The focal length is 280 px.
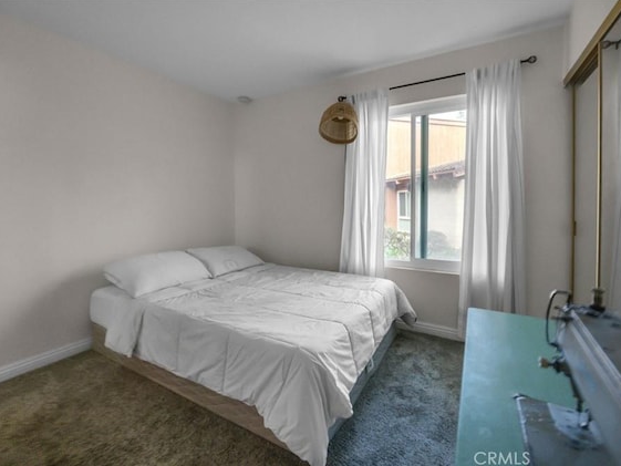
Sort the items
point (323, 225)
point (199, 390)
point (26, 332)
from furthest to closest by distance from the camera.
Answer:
point (323, 225) > point (26, 332) > point (199, 390)

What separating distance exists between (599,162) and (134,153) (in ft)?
11.6

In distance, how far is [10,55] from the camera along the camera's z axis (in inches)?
77.2

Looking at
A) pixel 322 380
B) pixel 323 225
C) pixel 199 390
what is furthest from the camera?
pixel 323 225

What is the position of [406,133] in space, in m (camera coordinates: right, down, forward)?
(0.98, -1.02, 2.93)

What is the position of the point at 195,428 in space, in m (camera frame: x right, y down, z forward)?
(-0.66, 1.11, 1.58)

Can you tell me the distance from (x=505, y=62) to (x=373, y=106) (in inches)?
43.1

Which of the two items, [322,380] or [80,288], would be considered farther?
[80,288]

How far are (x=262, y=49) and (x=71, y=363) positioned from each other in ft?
10.2

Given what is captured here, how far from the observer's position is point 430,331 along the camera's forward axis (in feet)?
9.21

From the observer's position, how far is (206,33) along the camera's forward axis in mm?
2276

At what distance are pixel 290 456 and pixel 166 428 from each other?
741 mm

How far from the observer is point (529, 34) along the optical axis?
2.35 m

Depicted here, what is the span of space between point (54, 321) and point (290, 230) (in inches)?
93.3

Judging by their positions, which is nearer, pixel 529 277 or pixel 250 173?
pixel 529 277

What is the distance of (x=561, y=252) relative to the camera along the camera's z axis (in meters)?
2.31

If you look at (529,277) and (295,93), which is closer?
(529,277)

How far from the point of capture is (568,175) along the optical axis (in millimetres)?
2259

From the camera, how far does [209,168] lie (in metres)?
3.51

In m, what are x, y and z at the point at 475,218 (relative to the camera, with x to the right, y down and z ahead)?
(1.42, -0.13, 2.50)

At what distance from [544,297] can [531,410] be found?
80.7 inches

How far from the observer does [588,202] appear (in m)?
1.87

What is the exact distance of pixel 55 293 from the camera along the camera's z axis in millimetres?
2237
